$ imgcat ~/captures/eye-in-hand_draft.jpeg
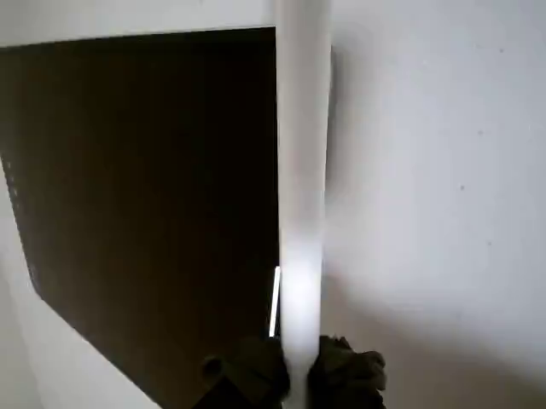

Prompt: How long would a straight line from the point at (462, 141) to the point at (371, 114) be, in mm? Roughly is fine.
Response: 29

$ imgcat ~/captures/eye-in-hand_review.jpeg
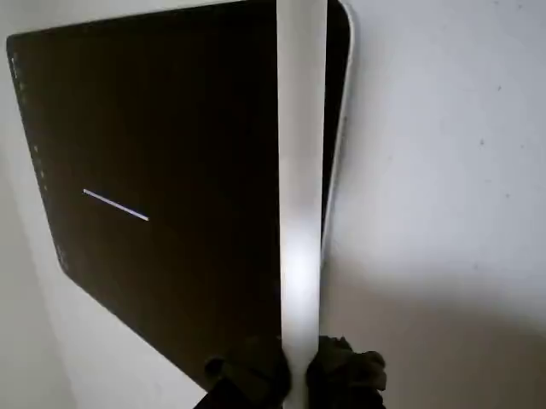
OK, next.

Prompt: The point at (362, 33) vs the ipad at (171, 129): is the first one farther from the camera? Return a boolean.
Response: false

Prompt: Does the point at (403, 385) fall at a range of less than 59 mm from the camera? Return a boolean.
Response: false

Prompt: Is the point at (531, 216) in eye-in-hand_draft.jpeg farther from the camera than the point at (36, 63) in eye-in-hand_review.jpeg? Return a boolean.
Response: false

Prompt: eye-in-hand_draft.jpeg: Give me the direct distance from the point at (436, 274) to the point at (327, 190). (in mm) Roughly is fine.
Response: 49

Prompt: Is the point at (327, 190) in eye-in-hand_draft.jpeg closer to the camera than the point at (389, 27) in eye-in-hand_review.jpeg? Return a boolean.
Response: false

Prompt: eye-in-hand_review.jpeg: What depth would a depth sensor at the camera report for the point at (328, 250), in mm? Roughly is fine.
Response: 136

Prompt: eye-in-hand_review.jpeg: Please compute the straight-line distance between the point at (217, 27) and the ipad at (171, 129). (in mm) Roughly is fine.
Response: 54

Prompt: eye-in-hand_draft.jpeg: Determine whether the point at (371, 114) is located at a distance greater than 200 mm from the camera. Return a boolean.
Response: false

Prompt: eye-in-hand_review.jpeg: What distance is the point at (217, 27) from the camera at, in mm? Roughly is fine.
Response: 118

